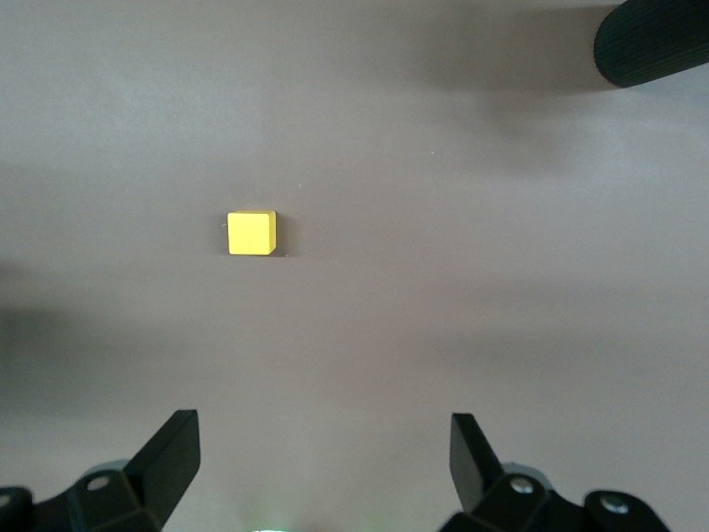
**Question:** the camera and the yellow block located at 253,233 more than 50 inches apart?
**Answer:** nope

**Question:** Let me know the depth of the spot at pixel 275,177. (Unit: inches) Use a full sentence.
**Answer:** In camera coordinates, the spot at pixel 275,177 has a depth of 21.6 inches.

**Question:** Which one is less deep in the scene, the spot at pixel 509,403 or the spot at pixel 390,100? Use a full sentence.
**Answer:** Of the spot at pixel 509,403 and the spot at pixel 390,100, the camera is closer to the spot at pixel 390,100.

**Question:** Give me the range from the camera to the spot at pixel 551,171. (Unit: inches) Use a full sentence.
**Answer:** The spot at pixel 551,171 sits 21.6 inches from the camera.

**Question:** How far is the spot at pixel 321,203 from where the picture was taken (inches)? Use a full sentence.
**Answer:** From the lens, the spot at pixel 321,203 is about 21.9 inches away.

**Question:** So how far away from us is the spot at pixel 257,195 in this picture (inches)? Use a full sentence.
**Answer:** In camera coordinates, the spot at pixel 257,195 has a depth of 21.8 inches.

